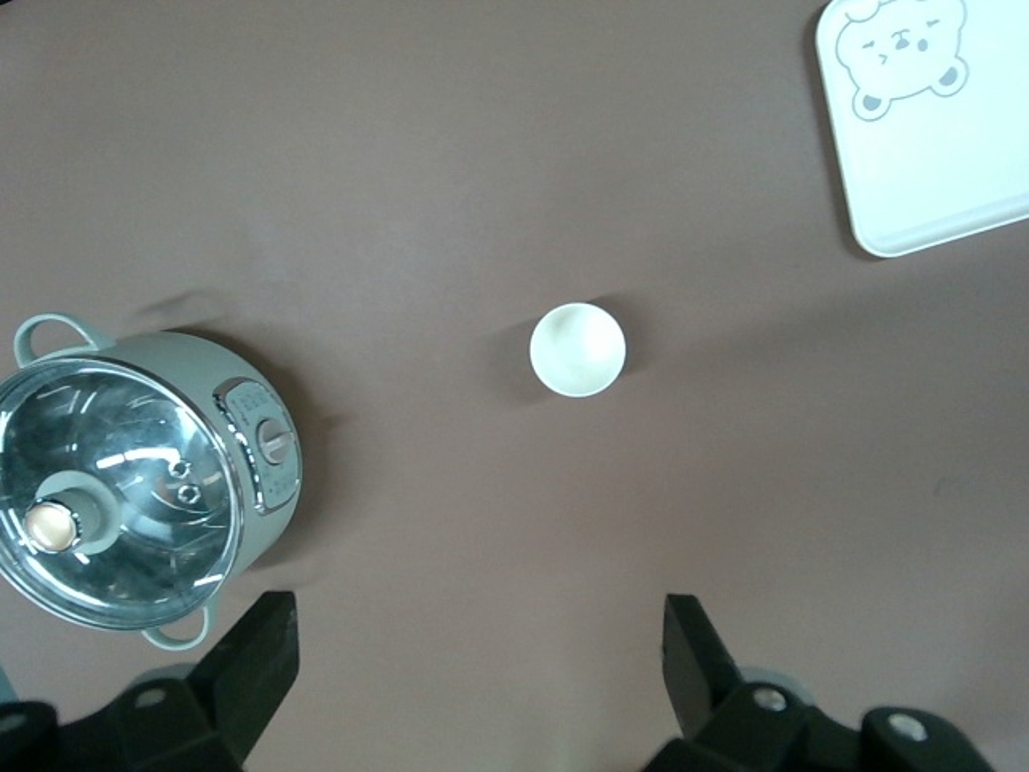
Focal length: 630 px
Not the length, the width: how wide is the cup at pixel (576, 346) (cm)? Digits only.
7.8
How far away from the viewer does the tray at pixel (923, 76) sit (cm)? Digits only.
51.7
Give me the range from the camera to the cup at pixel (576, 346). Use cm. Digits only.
53.0
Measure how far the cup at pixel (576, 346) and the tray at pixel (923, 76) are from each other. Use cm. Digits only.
36.8
